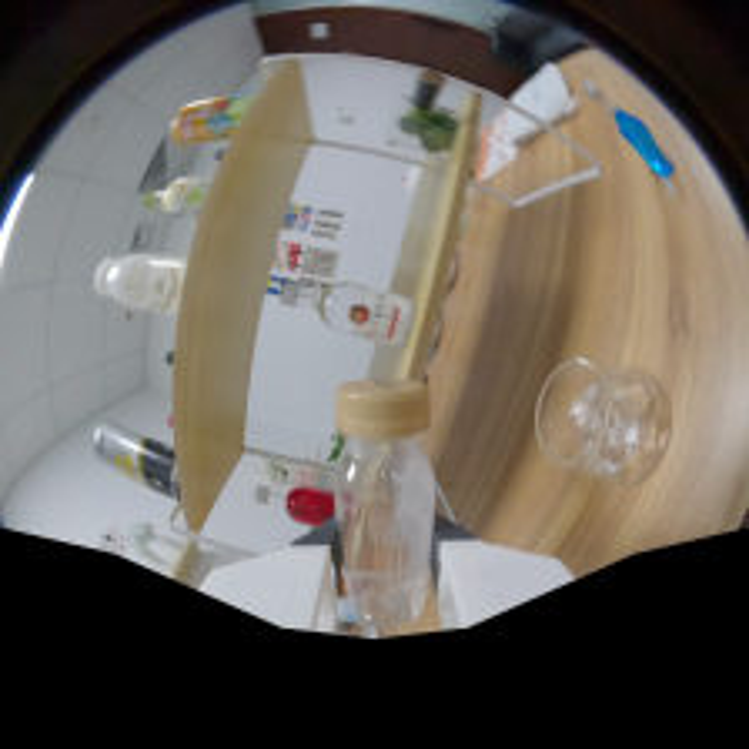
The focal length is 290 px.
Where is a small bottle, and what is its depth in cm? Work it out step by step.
Position in the image: (346, 309)
Edge pixels: (281, 292), (408, 324)
Apparent span = sqrt((408 - 281)^2 + (324 - 292)^2) = 131 px
Actual span: about 9.7 cm
Depth = focal length * actual span / apparent span = 290 * 9.7 / 131 = 21.5 cm
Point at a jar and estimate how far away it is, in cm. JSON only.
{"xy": [386, 486], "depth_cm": 8.9}
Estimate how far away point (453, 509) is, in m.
0.389
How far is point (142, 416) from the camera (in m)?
1.576
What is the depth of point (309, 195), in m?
1.747
